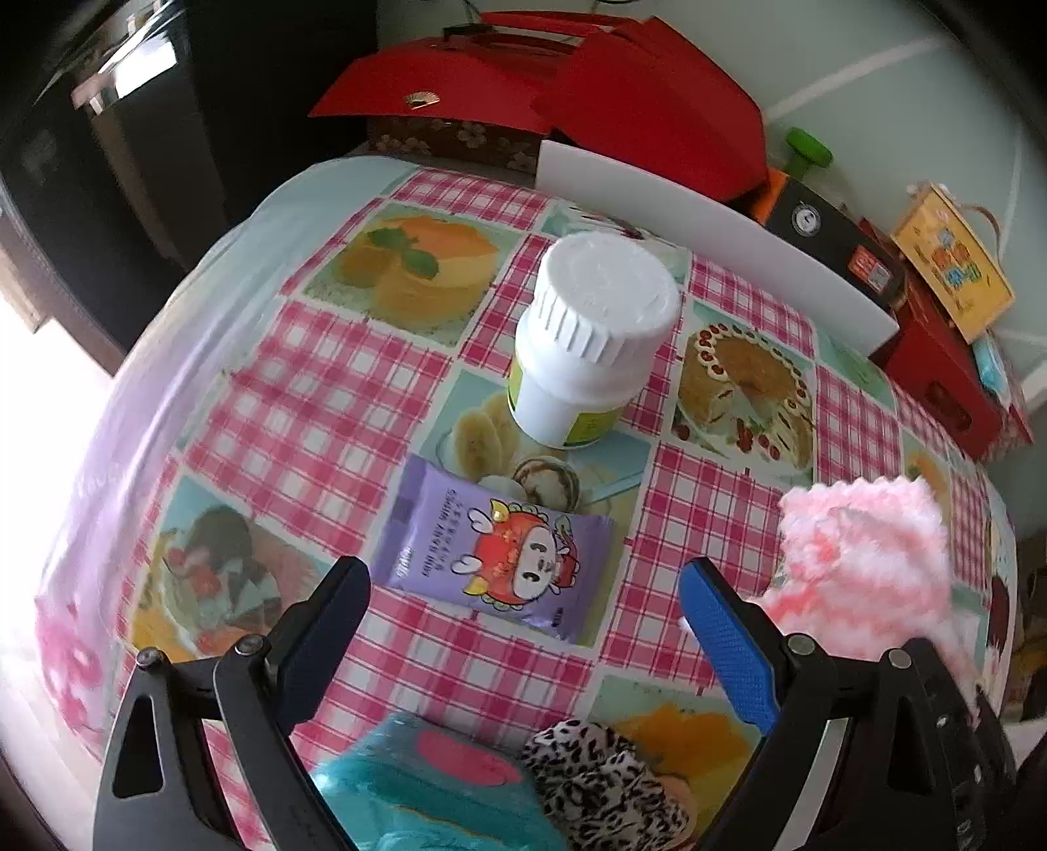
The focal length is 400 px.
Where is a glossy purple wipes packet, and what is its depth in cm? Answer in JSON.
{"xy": [498, 557], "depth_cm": 16.3}
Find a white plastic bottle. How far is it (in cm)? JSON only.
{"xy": [583, 347], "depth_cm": 12.5}
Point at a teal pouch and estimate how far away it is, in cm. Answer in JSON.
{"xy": [419, 786], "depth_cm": 8.0}
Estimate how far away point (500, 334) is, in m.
0.229
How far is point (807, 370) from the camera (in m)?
0.249
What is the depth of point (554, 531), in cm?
16.8
